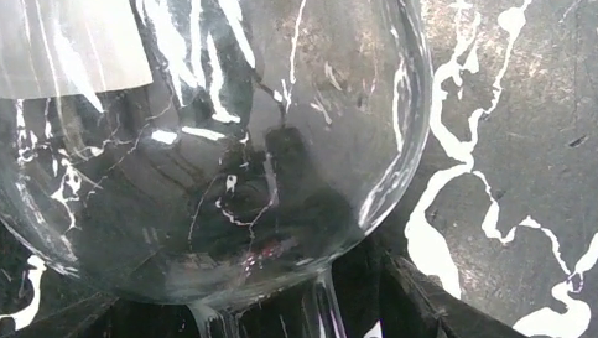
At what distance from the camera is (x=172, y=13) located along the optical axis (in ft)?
0.28

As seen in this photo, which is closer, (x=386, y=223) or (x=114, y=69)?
(x=114, y=69)

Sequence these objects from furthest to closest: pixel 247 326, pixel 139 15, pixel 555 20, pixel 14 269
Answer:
pixel 14 269
pixel 555 20
pixel 247 326
pixel 139 15

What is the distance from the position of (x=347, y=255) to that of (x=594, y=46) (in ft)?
0.30

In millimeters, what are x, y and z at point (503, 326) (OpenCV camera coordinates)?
(36, 28, 93)

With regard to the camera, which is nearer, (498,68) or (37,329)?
(37,329)

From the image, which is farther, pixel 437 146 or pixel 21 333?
pixel 437 146

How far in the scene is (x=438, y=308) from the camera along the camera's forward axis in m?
0.10

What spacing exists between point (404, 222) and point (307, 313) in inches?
2.04

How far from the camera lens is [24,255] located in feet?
0.56

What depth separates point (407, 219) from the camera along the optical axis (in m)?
0.16

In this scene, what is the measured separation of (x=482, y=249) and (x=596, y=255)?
0.03 metres

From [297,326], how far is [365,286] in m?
0.05

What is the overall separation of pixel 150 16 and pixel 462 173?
106 mm

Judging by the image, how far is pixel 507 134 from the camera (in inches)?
6.15

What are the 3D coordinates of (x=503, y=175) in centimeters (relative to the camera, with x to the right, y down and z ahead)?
(6.0, 0.2, 15.8)

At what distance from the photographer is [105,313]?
0.10 meters

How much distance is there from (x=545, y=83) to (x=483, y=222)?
4.3 centimetres

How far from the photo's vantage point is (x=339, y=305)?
0.17 metres

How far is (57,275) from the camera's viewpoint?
0.17 m

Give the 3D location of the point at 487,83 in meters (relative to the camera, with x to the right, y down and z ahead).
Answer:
(0.054, -0.024, 0.155)

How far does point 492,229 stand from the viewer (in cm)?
16.0

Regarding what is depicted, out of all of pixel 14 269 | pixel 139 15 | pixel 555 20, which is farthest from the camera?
pixel 14 269
